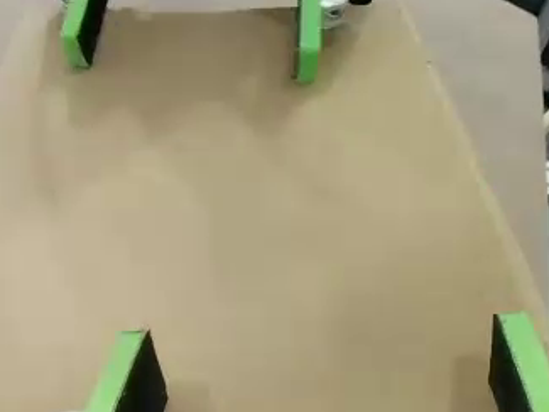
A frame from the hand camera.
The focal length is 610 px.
> Tell which is farther away: the spot at <130, 201> or the spot at <303, 71>. Reply in plain English.
I think the spot at <303, 71>.
> Depth to the spot at <490, 0>, please. Answer in centimeters. Reply in plain English.
It's roughly 60.9 centimeters from the lens.
> Need the farther of the spot at <462, 152> and the spot at <364, 328> from the camera. Reply in plain English.
That's the spot at <462, 152>.
> Taking the spot at <502, 401> as the reference, how far behind it is the spot at <76, 27> in depth? Answer in centimeters. Reply in plain English.
Around 8.6 centimeters deeper.
